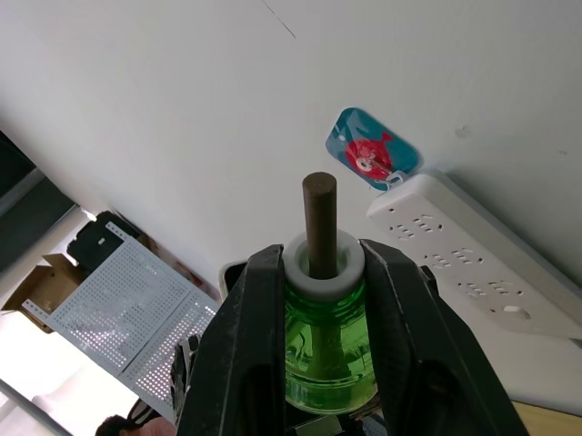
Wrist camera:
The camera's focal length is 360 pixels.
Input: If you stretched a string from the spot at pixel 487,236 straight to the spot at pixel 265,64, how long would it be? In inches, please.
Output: 7.5 inches
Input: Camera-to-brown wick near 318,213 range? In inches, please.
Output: 2.9 inches
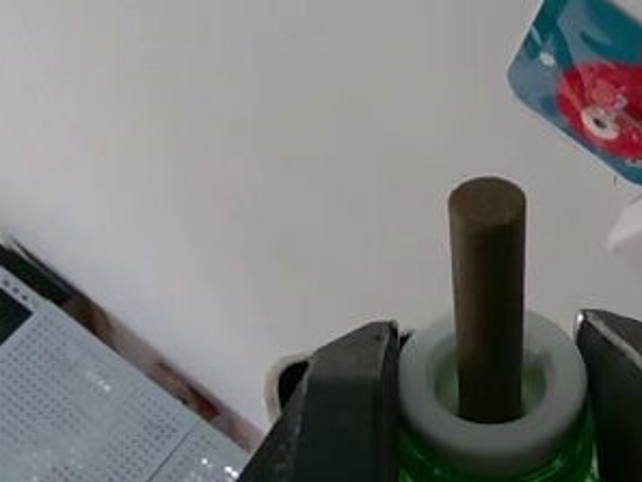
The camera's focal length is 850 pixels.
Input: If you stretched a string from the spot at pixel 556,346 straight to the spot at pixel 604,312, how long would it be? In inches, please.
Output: 0.3 inches
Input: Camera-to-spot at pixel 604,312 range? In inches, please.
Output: 3.6 inches
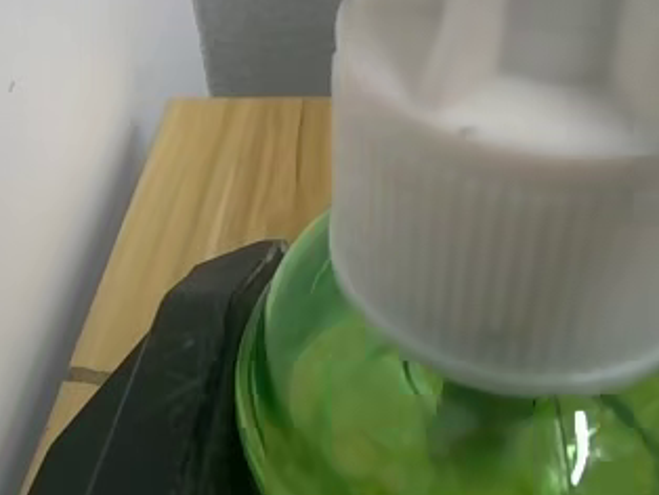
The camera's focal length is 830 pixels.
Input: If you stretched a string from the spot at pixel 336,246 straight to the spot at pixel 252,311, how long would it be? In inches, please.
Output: 0.5 inches
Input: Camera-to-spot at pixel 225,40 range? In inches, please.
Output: 28.4 inches
